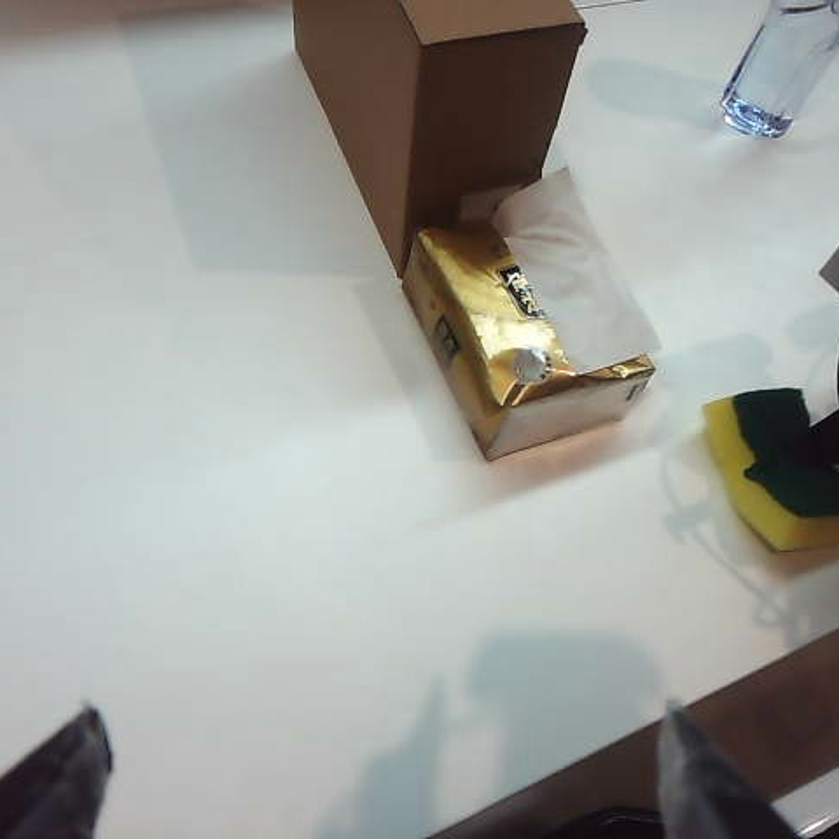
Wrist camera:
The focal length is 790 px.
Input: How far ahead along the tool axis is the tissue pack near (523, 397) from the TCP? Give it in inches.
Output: About 12.6 inches, forward only.
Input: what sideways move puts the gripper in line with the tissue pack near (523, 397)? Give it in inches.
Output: My estimate is 1.6 inches right.
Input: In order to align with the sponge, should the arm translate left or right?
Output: From what I can see, right.
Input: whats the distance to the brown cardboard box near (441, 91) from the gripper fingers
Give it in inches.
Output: Distance is 14.7 inches.
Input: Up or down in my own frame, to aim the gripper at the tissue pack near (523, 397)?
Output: It's down in the gripper's frame.
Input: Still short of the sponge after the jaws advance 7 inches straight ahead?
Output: yes
